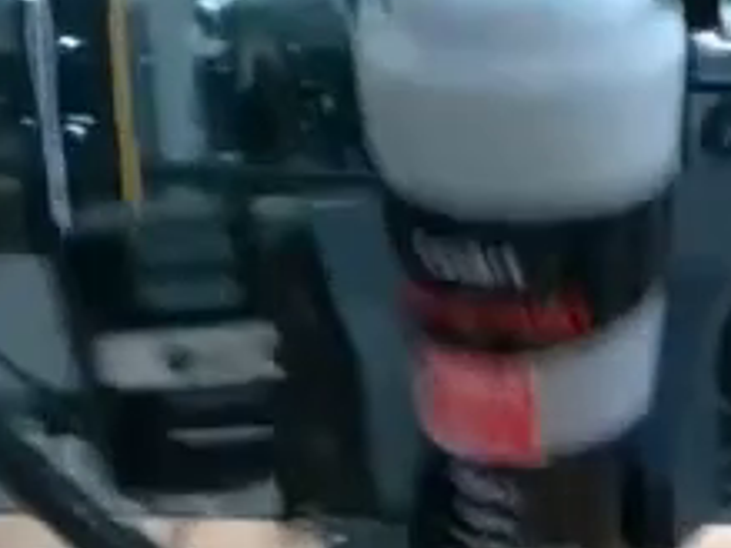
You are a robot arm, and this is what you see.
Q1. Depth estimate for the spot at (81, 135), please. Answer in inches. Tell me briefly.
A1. 139.4in or so.

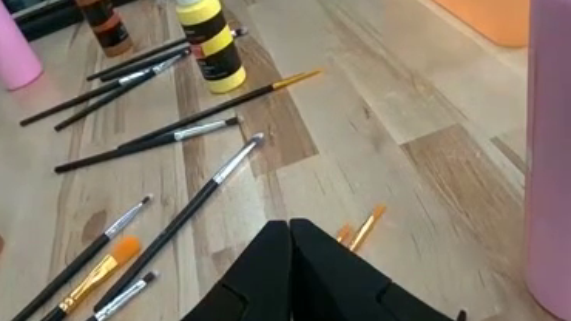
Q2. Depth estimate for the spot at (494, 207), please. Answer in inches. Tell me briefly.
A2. 9.9in or so.

